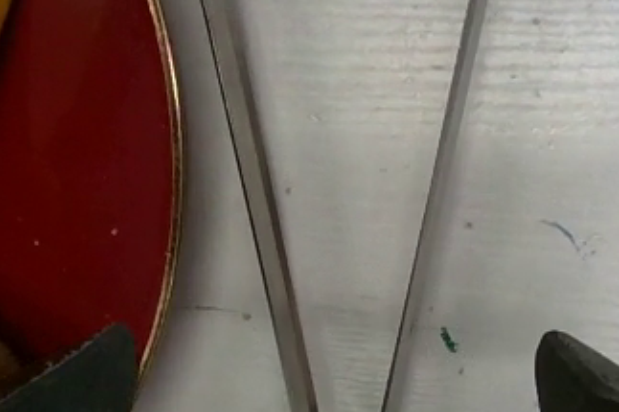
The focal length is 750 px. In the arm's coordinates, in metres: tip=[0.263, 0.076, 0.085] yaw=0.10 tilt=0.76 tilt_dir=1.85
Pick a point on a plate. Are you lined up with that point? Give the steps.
Plate: at (46, 186)
Where the gripper would land if it went straight down: (385, 284)
Gap right in the image ≈ -0.105 m
Gap up in the image ≈ 0.027 m
Image right, in the arm's axes = (cos(yaw), sin(yaw)) = (cos(0.10), sin(0.10)) = (0.995, 0.100)
Image up, in the arm's axes = (-sin(yaw), cos(yaw)) = (-0.100, 0.995)
Move = gap right * image right + gap up * image up = -0.105 * (0.995, 0.100) + 0.027 * (-0.100, 0.995) = (-0.107, 0.016) m
New position = tip + move = (0.263, 0.076) + (-0.107, 0.016) = (0.156, 0.092) m
Length of the move = sqrt((-0.107)^2 + 0.016^2) = 0.108 m
Lined up (within 0.02 m)? 0.108 >= 0.02, so no
